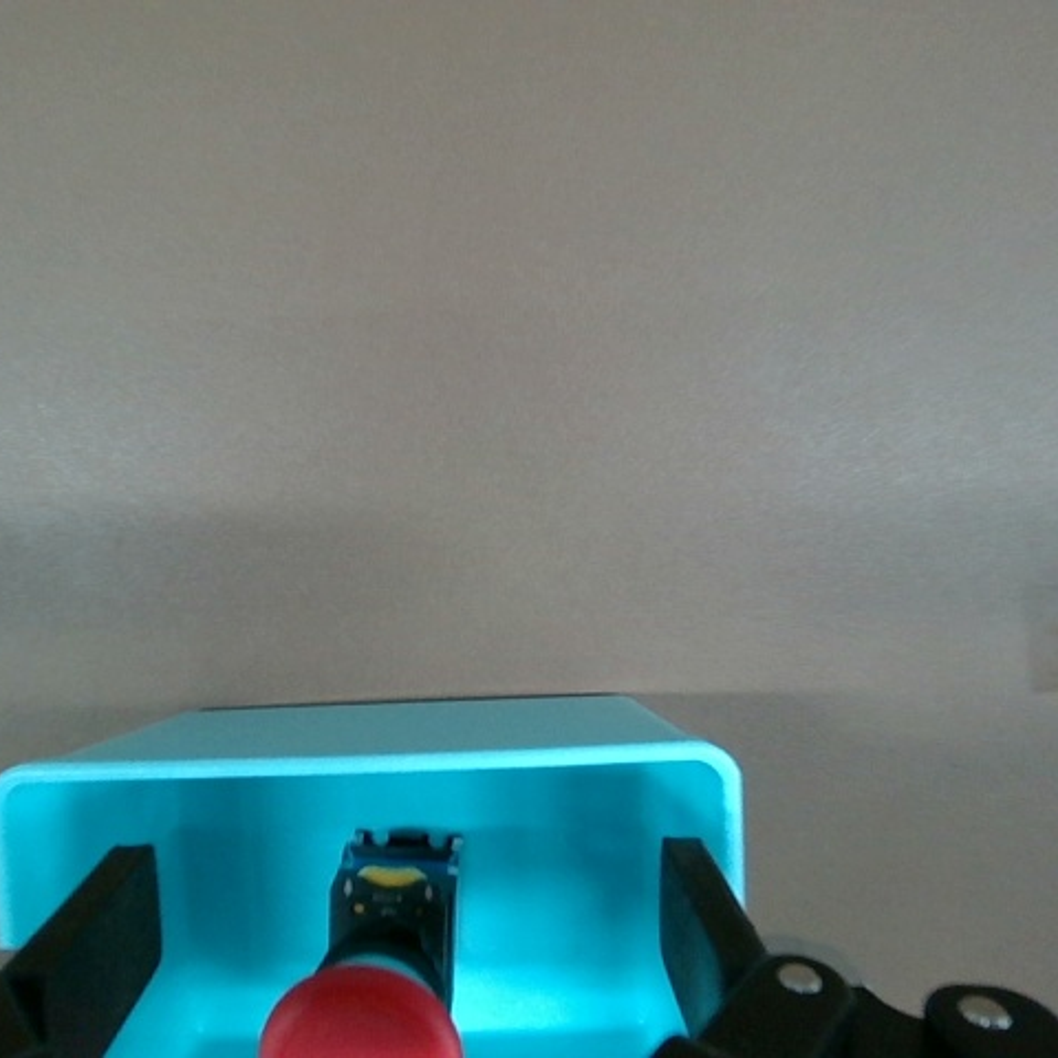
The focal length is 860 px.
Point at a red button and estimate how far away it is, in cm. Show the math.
Location: (366, 1026)
Edges: (274, 1010), (446, 1010)
Apparent size = 446 - 274 = 172 px
Physical size ≈ 3.2 cm
Distance from the camera = focal length · physical size / apparent size = 860 · 3.2 / 172 = 16.0 cm
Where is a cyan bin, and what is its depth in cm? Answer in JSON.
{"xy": [362, 761], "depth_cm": 16.6}
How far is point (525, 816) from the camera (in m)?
0.231
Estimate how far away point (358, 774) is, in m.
0.233
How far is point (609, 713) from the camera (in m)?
0.202
